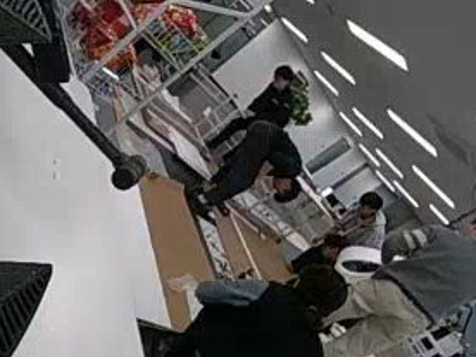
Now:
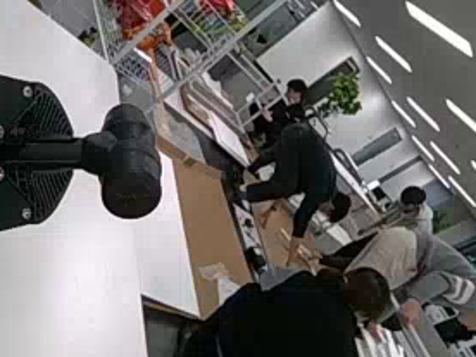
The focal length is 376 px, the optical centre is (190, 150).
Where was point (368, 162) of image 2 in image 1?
[320, 171]
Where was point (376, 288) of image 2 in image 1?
[332, 285]
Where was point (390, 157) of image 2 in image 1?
[341, 165]
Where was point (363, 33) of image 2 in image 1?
[310, 49]
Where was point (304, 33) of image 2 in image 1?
[256, 49]
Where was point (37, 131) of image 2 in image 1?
moved
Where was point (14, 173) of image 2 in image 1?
moved
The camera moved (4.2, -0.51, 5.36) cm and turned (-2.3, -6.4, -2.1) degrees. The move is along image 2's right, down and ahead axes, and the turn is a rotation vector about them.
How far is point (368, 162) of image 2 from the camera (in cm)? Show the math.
Match in image 1: (320, 171)
Lens distortion: small
Corrected for the turn = (320, 171) rotated by (2.3, 6.4, 2.1) degrees = (368, 162)
Parallax in x = 368 − 368 = 0 px, too small to triangulate
Depth by eye ≈ 814.0 cm
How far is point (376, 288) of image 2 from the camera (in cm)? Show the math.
Match in image 1: (332, 285)
Lens distortion: small
Corrected for the turn = (332, 285) rotated by (2.3, 6.4, 2.1) degrees = (375, 280)
Parallax in y = 280 − 288 = -8 px, too small to triangulate
Depth by eye ≈ 130.5 cm
